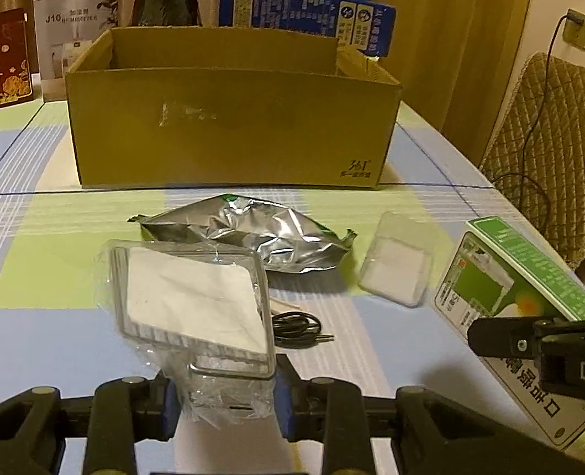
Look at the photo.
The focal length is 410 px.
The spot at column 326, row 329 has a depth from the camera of 0.304 m.
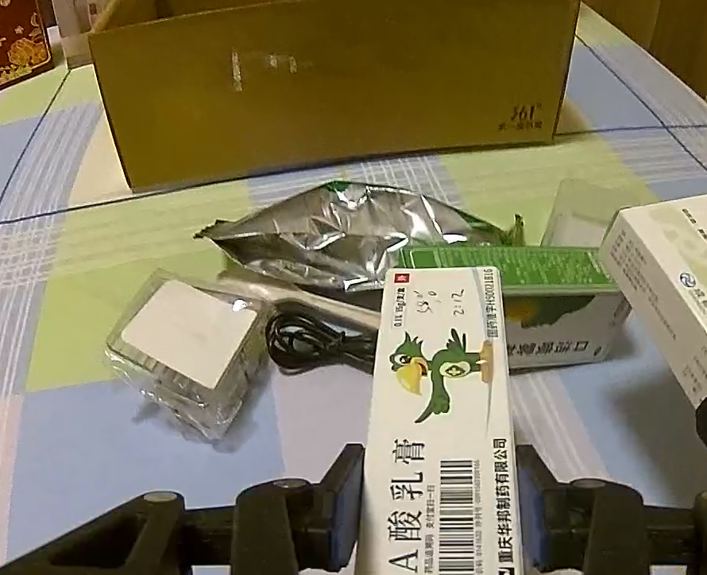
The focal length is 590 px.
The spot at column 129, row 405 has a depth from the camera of 0.297 m.
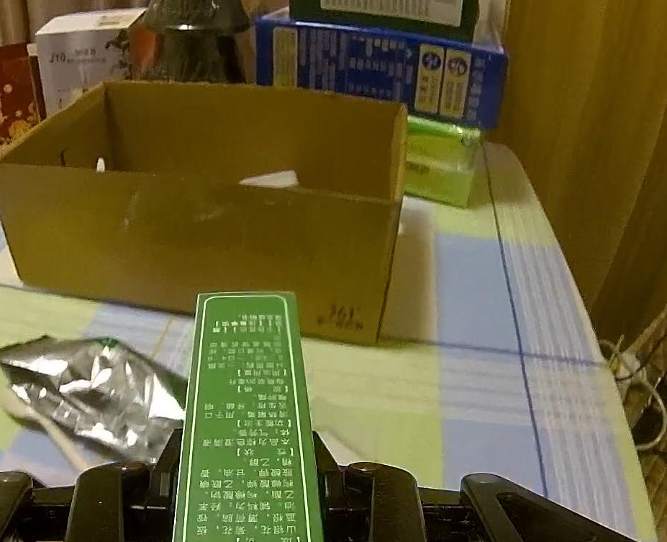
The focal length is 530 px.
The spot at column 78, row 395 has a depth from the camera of 0.323 m.
